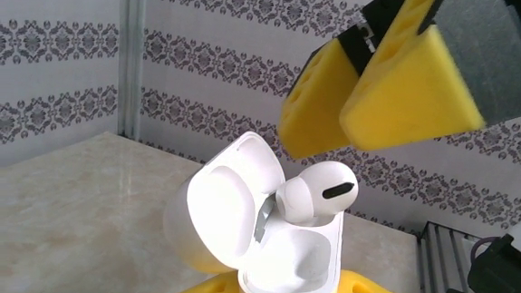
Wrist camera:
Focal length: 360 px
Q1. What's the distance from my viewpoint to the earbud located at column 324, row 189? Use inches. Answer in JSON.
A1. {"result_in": 4}

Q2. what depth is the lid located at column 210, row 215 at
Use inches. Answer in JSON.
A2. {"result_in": 3}

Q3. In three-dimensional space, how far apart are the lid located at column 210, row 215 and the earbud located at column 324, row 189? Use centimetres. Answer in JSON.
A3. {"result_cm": 3}

